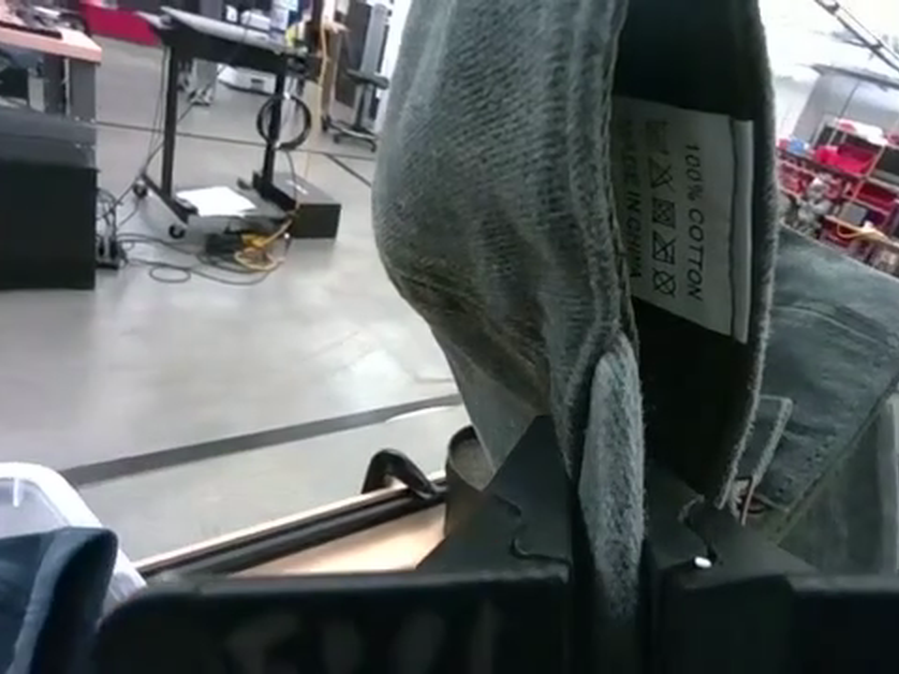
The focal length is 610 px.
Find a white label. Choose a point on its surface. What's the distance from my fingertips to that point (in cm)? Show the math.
Where the fingertips would meet: pixel (582, 448), depth ~ 11.0 cm
White label: pixel (680, 148), depth ~ 9.9 cm
Forward = object depth - fingertip depth = 9.9 - 11.0 = -1.1 cm
Right of the fingertips ~ 1.5 cm
Down from the fingertips ~ -5.1 cm
Distance = sqrt(forward**2 + right**2 + down**2) = sqrt((-1.1)**2 + 1.5**2 + (-5.1)**2) = 5.4 cm
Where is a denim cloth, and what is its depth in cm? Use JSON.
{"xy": [15, 590], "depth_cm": 29.8}
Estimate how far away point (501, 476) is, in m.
0.081
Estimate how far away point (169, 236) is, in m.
2.977
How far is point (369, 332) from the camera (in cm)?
284.0
